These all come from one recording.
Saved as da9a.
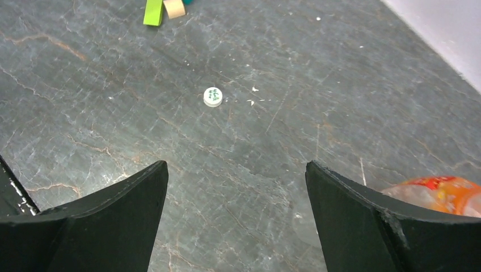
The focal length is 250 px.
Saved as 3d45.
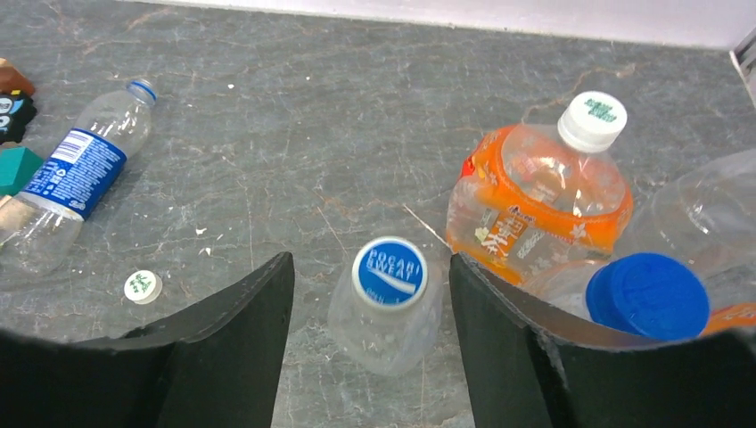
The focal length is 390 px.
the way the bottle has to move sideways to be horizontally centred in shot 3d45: right.
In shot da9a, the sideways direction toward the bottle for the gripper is right.
